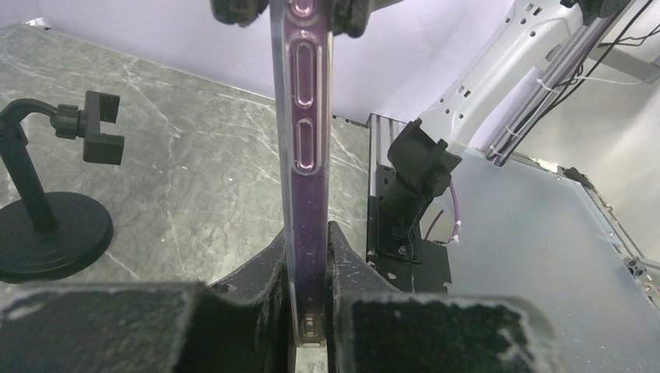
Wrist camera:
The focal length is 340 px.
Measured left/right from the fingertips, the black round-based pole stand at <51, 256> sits 0.268 m left.
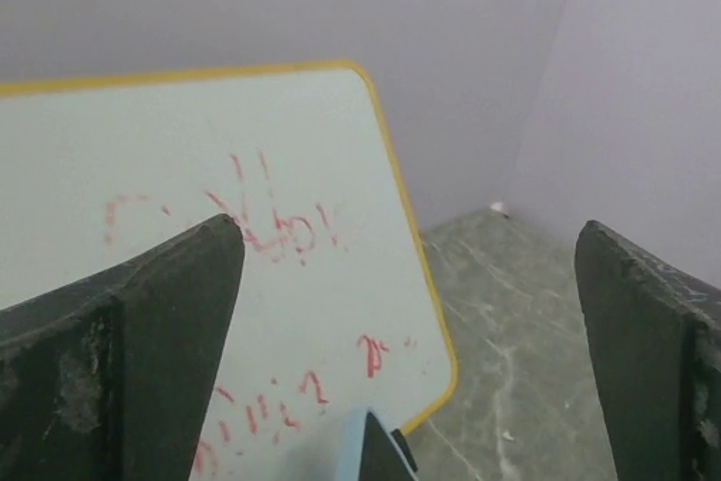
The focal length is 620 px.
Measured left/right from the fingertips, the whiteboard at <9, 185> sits 0.196 m left.
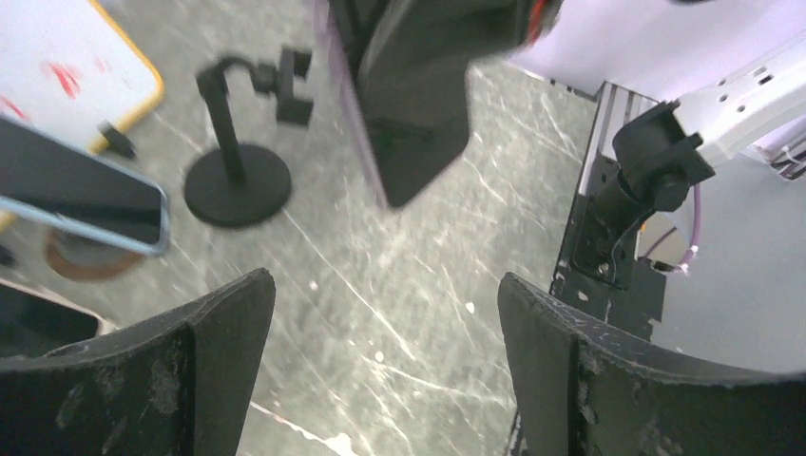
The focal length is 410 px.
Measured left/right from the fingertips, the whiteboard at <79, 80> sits 0.324 m left.
